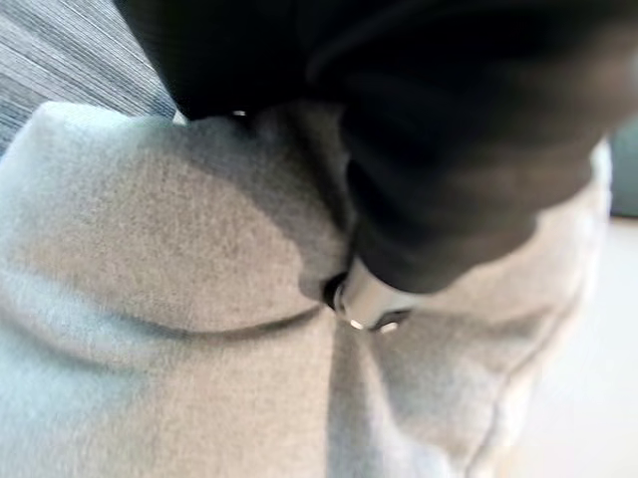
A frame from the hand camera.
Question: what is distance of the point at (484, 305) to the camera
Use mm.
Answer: Around 106 mm

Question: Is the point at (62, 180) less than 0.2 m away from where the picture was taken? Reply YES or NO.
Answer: YES

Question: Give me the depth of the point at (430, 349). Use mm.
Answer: Around 109 mm

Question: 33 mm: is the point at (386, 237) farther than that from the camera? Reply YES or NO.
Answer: YES

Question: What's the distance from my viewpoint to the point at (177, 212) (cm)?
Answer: Around 8.2 cm

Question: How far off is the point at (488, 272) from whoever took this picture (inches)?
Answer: Around 4.0 in

